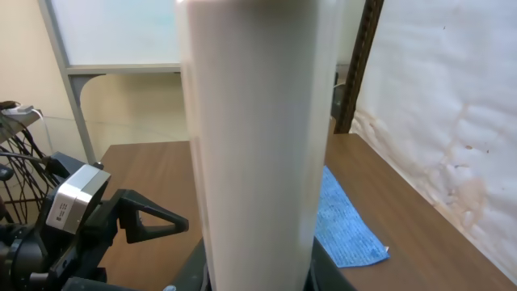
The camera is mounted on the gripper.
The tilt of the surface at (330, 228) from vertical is 89°.
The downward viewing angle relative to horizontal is 29°.
